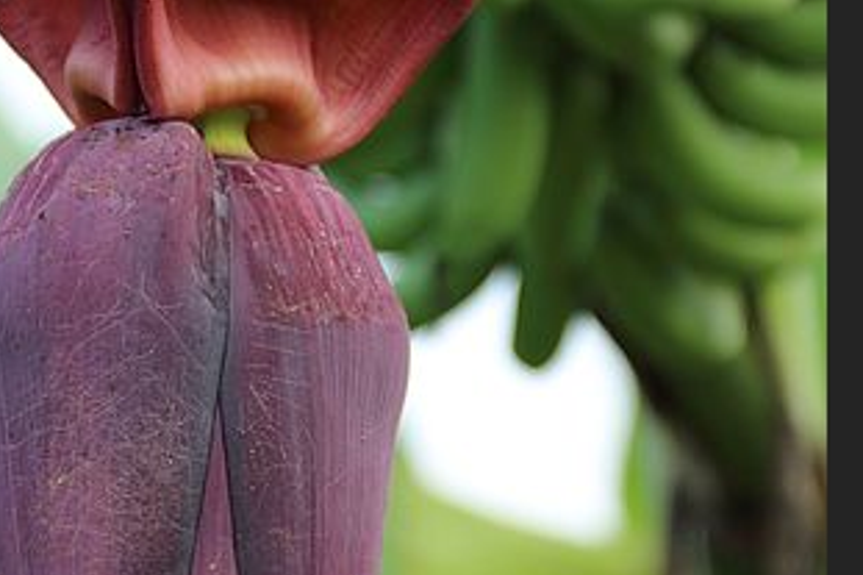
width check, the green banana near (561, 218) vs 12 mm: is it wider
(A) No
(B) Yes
(B)
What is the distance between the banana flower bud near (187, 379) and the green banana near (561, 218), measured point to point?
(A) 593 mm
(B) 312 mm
(A)
